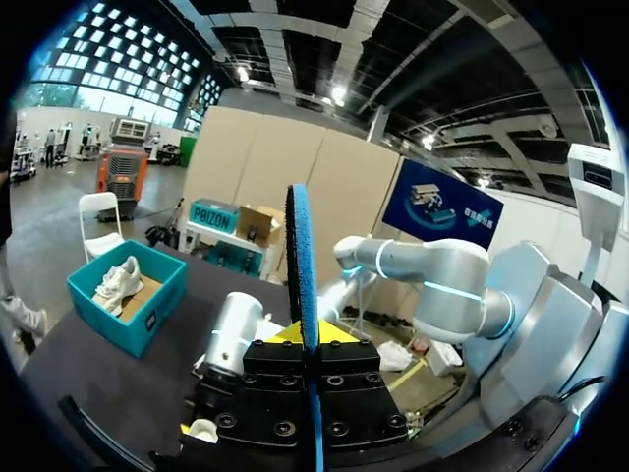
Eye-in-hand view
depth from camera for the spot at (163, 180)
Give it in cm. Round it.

Approximately 481 cm.

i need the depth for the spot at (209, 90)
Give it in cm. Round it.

Approximately 625 cm.

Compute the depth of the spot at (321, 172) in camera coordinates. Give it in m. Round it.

Approximately 2.01 m.

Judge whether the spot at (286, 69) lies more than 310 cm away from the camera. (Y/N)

Y.

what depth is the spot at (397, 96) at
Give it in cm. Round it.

Approximately 484 cm.

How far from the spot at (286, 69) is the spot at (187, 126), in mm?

Approximately 4567 mm.

